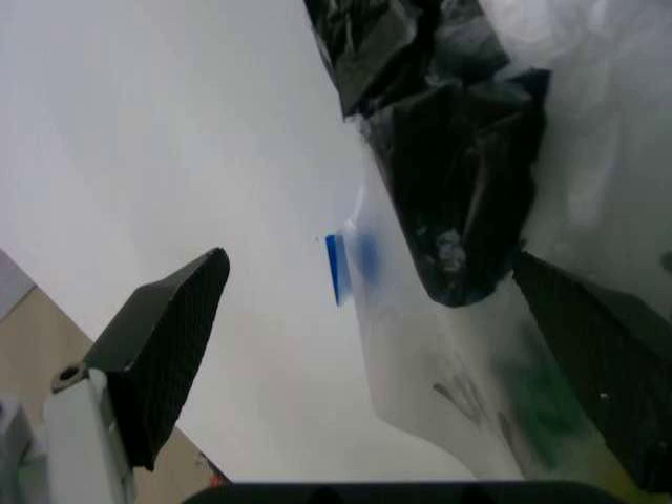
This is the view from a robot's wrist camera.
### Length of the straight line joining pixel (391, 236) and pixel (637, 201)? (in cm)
roughly 11.4 cm

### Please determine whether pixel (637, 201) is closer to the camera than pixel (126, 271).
yes

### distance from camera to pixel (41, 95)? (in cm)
The camera is 33.2 cm from pixel (41, 95).

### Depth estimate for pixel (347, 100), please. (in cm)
That's 13.4 cm.

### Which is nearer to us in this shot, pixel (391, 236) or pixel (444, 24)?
Pixel (444, 24) is nearer.

